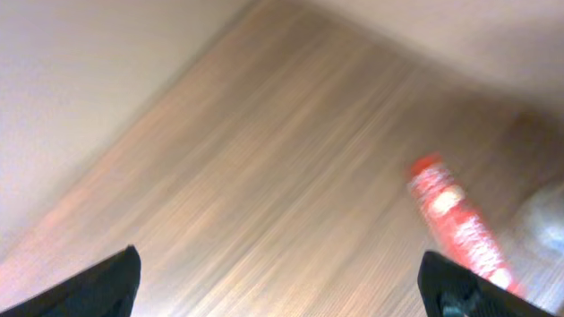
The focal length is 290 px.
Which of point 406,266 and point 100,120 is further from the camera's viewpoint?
point 100,120

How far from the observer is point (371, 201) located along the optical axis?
0.32 m

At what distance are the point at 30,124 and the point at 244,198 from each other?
0.25 metres

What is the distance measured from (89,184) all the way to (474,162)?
469mm

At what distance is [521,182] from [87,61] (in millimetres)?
485

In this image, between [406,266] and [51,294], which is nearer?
[51,294]

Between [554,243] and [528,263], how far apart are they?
0.03 metres

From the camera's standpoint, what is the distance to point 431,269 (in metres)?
0.09

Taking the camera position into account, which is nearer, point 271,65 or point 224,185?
point 224,185

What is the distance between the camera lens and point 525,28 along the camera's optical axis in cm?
28.9

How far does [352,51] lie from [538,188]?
10.28 inches

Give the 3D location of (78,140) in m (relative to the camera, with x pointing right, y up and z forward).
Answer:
(-0.259, 0.023, 0.364)

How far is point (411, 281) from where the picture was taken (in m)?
0.28

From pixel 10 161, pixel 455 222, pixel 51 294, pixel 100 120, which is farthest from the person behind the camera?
pixel 100 120

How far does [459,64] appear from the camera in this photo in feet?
1.16

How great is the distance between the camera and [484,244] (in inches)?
10.97

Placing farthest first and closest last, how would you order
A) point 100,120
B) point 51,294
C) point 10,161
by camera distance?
point 100,120, point 10,161, point 51,294

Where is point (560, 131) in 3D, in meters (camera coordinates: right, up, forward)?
(0.299, 0.029, 0.312)

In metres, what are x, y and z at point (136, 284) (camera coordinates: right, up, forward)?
(-0.047, -0.041, 0.093)

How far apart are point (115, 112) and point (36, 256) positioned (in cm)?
20.2

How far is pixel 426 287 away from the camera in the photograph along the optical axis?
0.297 feet

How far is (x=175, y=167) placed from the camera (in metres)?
0.37

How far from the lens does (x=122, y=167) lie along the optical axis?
1.252 feet
